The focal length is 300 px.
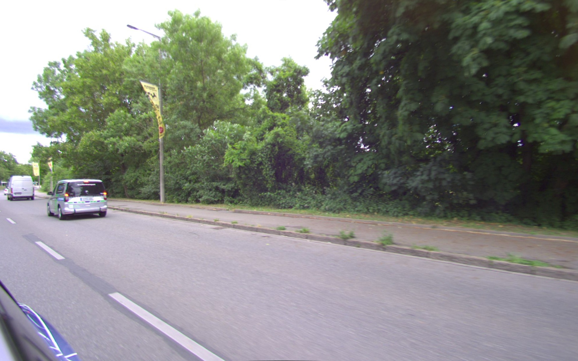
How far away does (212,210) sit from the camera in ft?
46.9

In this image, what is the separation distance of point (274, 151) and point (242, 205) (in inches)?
151

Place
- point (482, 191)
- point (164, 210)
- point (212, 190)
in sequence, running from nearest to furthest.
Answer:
point (482, 191) < point (164, 210) < point (212, 190)

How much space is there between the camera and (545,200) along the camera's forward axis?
30.8 ft

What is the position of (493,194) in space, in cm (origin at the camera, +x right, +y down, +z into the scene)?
(639, 44, 917)

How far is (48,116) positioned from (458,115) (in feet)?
117

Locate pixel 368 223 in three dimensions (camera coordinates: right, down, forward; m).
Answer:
(2.53, 1.30, 9.06)

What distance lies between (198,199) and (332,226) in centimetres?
1222

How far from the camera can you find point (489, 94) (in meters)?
7.35

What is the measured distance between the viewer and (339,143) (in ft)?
40.4

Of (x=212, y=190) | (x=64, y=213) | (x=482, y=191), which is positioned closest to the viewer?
(x=482, y=191)

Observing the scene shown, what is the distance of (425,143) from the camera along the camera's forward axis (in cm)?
942

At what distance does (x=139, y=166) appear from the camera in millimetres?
25808

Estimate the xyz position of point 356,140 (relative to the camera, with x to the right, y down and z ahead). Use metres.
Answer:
(3.22, -1.69, 13.44)

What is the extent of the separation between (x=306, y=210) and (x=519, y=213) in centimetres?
711

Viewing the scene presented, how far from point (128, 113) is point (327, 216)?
21226 millimetres

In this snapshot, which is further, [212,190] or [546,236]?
[212,190]

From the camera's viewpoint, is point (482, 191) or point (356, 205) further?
point (356, 205)

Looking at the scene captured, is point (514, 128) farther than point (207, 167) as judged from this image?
No

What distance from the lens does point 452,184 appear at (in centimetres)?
858

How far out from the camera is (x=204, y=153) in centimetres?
1658

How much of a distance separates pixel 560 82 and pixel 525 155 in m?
4.38

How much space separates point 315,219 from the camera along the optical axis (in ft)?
33.8
